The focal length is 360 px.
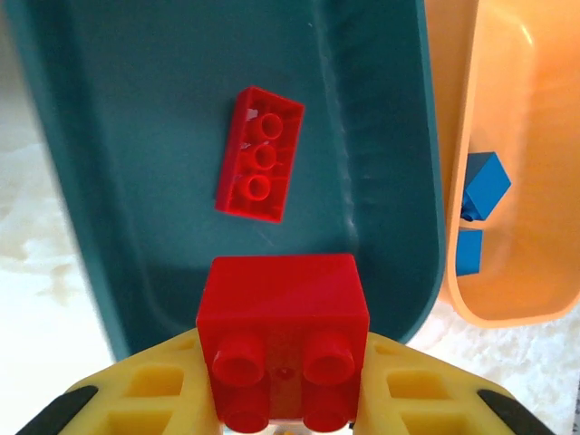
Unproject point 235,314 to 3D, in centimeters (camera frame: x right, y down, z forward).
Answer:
(-0.9, 1.7, 6.5)

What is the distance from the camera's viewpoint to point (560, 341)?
38.2 centimetres

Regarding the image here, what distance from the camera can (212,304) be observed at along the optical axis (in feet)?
0.224

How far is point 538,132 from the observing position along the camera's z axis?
29.7 cm

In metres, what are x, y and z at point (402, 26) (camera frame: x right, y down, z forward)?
(0.058, -0.094, 0.171)

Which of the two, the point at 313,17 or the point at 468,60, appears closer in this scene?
the point at 468,60

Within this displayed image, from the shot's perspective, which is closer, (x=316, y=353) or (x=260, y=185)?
(x=316, y=353)

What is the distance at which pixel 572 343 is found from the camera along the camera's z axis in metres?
0.394

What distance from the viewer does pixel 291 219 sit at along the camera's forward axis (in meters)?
0.218

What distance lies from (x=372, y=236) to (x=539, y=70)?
22.1cm

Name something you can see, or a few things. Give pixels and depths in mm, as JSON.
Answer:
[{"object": "dark teal tub", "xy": [136, 136], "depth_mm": 175}, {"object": "orange tub", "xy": [535, 136], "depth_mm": 299}, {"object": "red brick", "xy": [283, 308], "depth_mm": 66}]

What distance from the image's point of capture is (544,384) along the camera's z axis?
377mm

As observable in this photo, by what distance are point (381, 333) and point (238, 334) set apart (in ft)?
0.455

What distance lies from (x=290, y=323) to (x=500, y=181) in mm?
247

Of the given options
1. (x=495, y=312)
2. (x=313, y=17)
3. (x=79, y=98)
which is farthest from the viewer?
(x=495, y=312)

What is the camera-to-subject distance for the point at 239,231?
0.671ft

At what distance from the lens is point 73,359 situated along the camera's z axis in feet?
0.577

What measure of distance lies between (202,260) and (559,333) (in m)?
0.401
